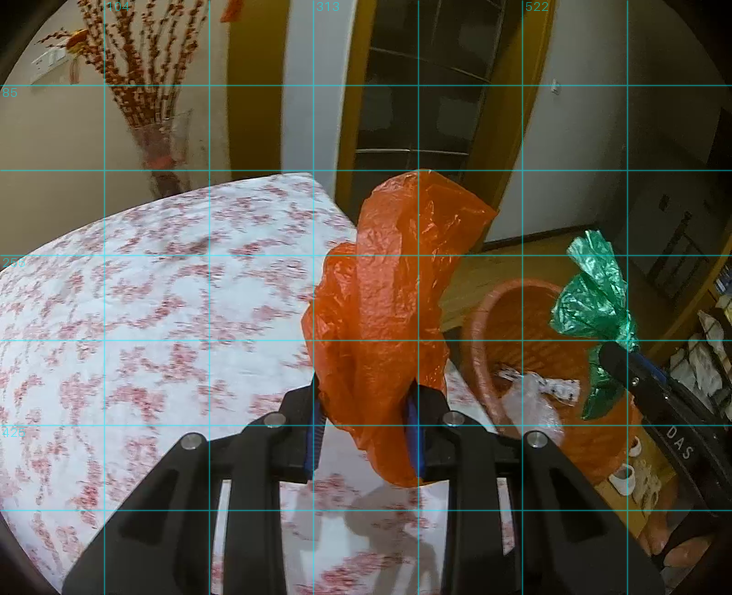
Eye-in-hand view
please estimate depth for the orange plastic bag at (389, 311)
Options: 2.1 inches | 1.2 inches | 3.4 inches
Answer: 3.4 inches
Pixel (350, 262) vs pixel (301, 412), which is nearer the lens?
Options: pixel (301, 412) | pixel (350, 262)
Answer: pixel (301, 412)
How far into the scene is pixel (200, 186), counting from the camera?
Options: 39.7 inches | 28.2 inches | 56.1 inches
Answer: 28.2 inches
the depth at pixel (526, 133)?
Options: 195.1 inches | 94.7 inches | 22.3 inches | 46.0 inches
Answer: 46.0 inches
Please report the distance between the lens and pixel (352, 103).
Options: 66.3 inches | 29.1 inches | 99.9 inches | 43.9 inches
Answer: 29.1 inches
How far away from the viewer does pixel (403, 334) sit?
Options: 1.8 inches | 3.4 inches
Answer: 3.4 inches
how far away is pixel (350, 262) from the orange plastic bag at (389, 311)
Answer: 1.1 inches
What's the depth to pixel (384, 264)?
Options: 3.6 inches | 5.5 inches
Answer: 3.6 inches
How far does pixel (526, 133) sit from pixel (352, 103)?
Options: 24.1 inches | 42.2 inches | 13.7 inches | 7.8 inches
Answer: 42.2 inches
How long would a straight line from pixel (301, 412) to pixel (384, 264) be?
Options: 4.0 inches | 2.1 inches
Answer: 2.1 inches
